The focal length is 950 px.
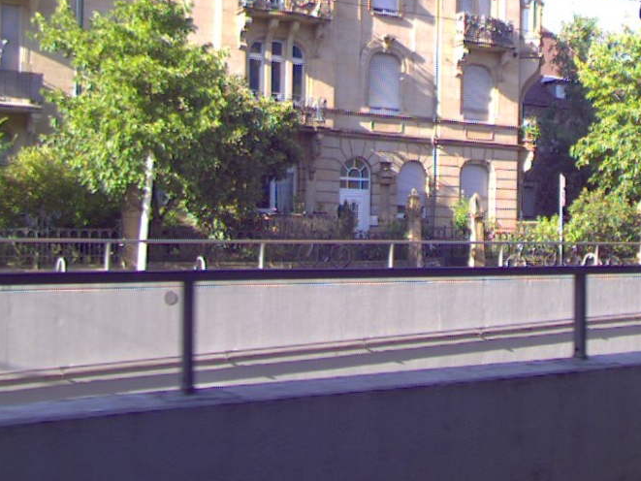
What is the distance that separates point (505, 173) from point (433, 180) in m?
3.61

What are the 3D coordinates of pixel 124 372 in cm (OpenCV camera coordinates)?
(-229, 150, 1154)

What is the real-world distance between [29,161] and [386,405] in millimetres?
14118

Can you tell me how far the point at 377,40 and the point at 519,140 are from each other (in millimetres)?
7641

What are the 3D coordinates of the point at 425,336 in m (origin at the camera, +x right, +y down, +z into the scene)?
(1.52, 1.31, 13.65)

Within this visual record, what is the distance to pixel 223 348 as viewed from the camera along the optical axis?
12093mm

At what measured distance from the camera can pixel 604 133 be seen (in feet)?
95.9

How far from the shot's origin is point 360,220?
35.5m

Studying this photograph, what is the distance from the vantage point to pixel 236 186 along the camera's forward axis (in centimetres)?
2649

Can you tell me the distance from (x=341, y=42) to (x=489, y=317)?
22158 millimetres

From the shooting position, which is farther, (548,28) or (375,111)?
(548,28)

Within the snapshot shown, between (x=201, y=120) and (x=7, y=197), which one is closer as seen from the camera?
(x=201, y=120)

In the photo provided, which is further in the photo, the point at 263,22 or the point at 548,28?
the point at 548,28

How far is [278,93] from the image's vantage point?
33545mm

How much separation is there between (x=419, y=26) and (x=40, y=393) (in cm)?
2794

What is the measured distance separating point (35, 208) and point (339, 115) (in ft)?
43.7

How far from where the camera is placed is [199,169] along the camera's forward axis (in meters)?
24.5

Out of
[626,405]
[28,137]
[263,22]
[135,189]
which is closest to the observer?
[626,405]

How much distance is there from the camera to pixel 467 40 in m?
36.5

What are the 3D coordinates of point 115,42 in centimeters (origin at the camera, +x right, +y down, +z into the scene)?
(-437, -413, 2092)

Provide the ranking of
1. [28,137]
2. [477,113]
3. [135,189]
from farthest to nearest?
[477,113] → [28,137] → [135,189]

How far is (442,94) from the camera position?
1447 inches

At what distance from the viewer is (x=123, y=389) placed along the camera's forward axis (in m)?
11.5
